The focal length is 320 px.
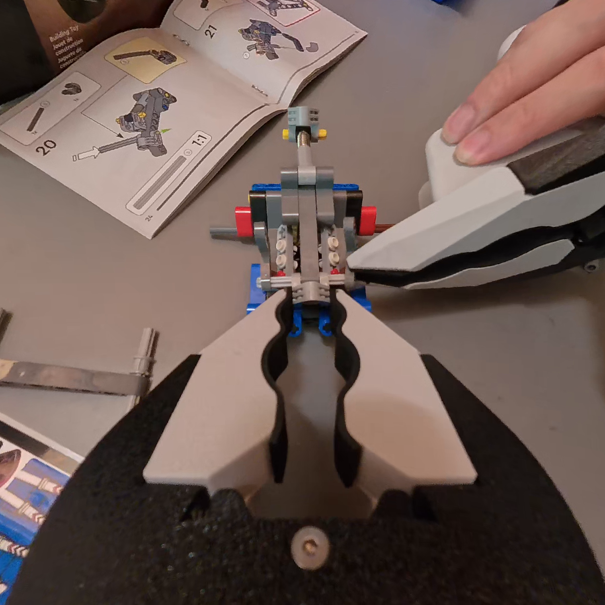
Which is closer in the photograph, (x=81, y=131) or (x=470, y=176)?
(x=470, y=176)

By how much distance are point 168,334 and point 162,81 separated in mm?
158

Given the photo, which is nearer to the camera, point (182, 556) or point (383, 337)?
point (182, 556)

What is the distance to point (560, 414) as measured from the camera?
0.174m

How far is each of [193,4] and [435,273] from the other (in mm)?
250

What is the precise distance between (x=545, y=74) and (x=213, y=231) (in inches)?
5.96

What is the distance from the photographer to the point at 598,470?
0.164m

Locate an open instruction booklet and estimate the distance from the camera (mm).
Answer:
(162, 102), 200 mm

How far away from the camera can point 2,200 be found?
164mm

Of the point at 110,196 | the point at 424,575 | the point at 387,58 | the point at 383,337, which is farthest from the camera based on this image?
the point at 387,58

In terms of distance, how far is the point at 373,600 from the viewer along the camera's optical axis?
41mm

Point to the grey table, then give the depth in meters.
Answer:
(76, 276), 0.155 meters

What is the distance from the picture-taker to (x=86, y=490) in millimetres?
60

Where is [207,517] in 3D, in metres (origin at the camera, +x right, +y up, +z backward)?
(-0.018, -0.042, -0.059)

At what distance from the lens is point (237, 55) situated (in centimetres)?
23.3

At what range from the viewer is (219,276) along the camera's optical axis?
0.557ft

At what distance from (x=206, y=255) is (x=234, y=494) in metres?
0.136

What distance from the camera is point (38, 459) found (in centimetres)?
12.1

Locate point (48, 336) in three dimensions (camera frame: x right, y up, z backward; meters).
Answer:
(-0.109, -0.015, -0.141)
